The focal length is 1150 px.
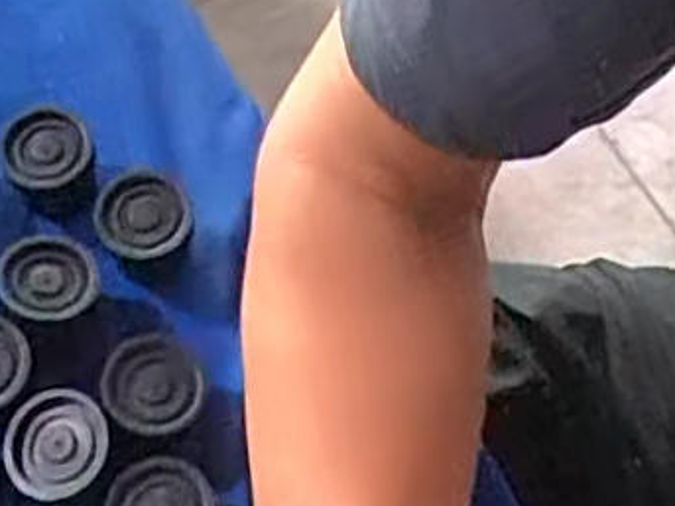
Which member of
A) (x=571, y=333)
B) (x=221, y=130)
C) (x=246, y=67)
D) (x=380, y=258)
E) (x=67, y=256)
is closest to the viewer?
(x=380, y=258)

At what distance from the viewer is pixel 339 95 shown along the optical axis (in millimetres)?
372

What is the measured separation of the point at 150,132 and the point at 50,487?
0.490ft

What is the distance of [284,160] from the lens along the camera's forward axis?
14.77 inches

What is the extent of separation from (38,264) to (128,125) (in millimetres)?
77

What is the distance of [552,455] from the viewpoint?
20.12 inches

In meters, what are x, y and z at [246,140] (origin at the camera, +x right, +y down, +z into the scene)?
(-0.036, -0.045, 0.457)

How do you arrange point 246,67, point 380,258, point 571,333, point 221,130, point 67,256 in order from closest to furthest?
1. point 380,258
2. point 67,256
3. point 221,130
4. point 571,333
5. point 246,67

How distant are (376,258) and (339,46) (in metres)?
0.070

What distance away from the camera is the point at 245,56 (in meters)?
1.352

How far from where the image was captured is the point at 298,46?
138.0 centimetres

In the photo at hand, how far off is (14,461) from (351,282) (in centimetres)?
12.7

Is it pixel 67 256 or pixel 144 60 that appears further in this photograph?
pixel 144 60

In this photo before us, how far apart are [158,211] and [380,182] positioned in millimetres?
93

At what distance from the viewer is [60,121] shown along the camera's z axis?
1.409 feet

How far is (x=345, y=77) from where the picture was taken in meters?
0.371

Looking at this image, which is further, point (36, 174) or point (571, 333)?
point (571, 333)

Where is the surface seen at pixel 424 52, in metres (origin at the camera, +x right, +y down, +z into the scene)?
(0.024, -0.056, 0.323)

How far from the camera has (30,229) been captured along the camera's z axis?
44.3cm

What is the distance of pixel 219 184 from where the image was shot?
0.447 m

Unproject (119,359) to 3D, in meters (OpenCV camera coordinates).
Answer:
(-0.074, 0.036, 0.389)

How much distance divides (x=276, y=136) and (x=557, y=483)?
22.4 centimetres

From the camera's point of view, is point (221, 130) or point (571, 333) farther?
point (571, 333)
